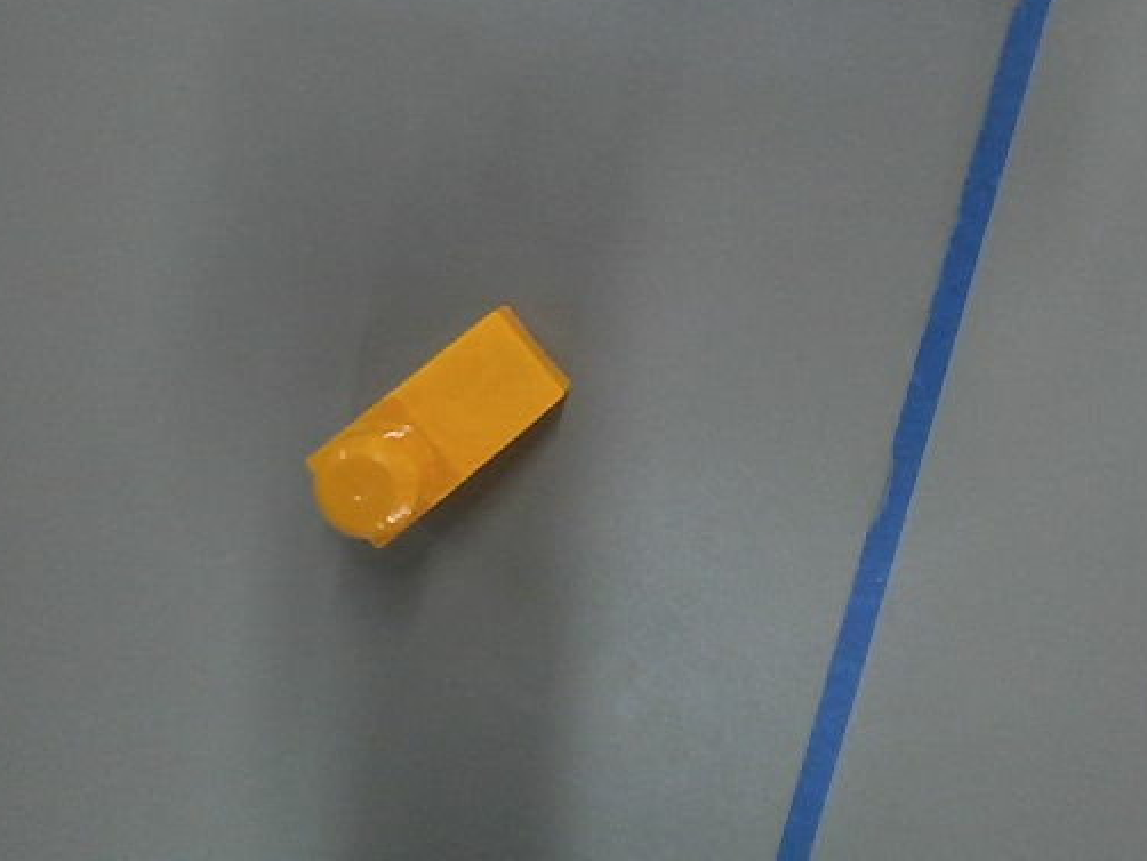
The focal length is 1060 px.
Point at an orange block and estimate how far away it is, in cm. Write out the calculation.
Position in the image: (432, 428)
Edges: (326, 519), (540, 347)
Size in pixels = √((540 − 326)² + (519 − 347)²) = 275 px
Physical size ≈ 7.2 cm
Distance from the camera = focal length × physical size ÷ size in pixels = 1060 × 7.2 ÷ 275 = 27.8 cm
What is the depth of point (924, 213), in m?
0.310
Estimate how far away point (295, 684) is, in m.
0.323
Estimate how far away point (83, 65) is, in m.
0.309
